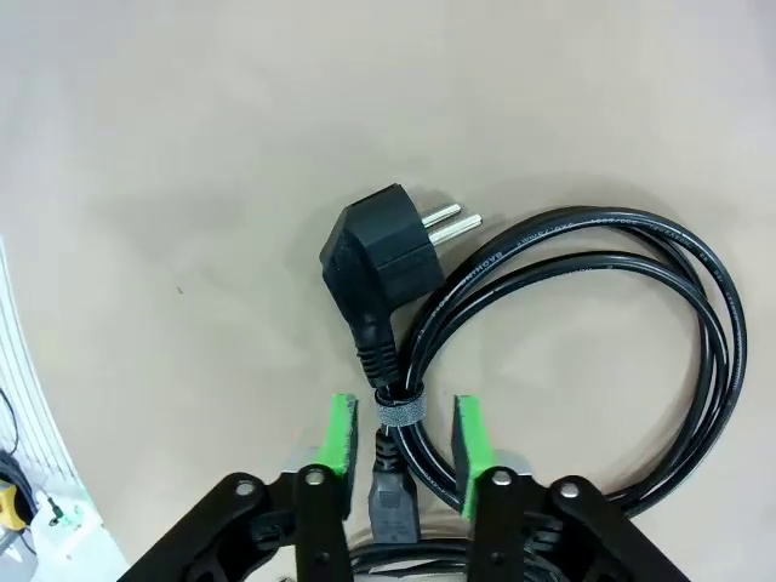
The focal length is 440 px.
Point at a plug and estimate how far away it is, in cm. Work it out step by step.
Pixel: (378, 255)
Edge pixels: (324, 247), (418, 297)
Span in the image = sqrt((418 - 324)^2 + (297 - 247)^2) = 106 px
Actual span ≈ 3.3 cm
Distance = focal length * actual span / span in the image = 440 * 3.3 / 106 = 13.7 cm
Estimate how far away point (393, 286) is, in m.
0.132
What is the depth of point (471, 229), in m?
0.154
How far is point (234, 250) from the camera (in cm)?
16.9
